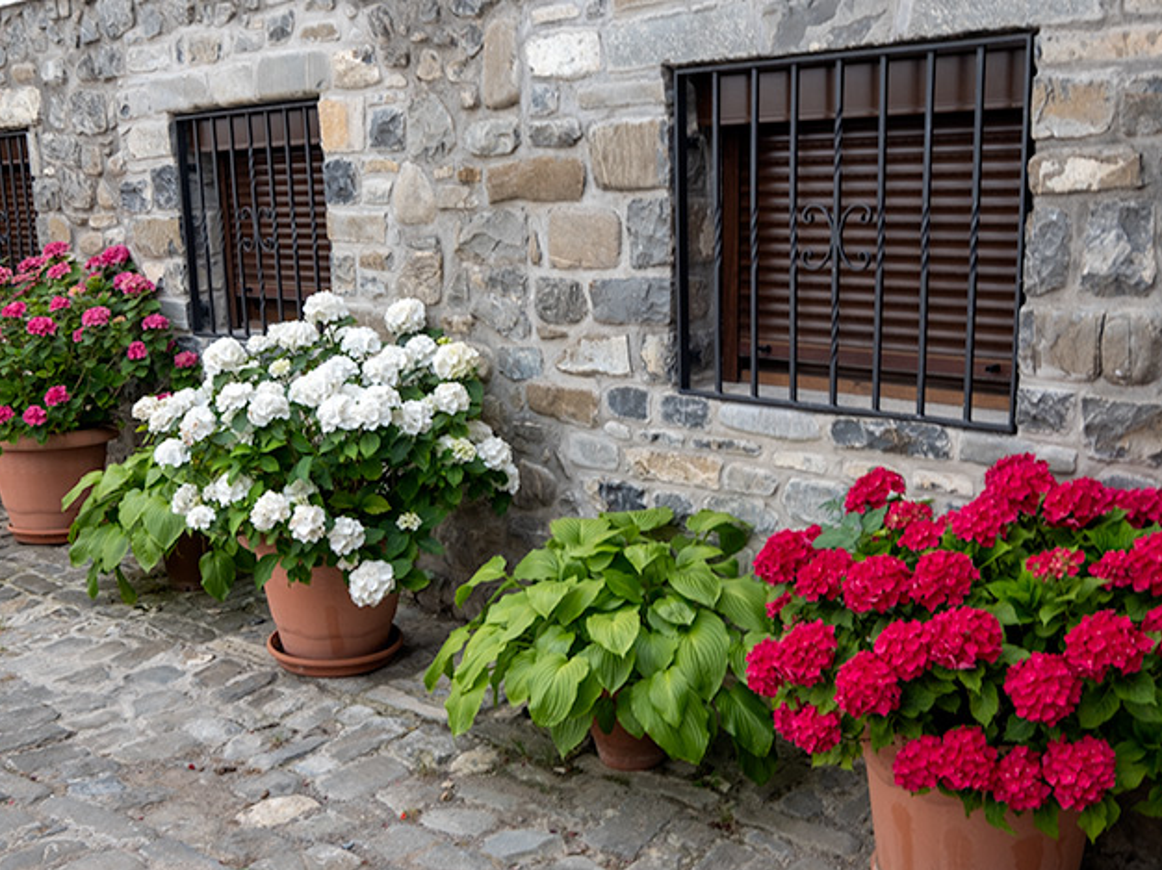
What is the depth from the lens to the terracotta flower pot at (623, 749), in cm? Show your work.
Edges: (591, 725), (662, 762)
Real size parallel to the image plane ≈ 22.1 cm
Size in the image = √((662 - 591)² + (762 - 725)²) = 80 px
Focal length ≈ 1280 px
Depth = focal length · real size / size in the image = 1280 · 22.1 / 80 = 353.6 cm
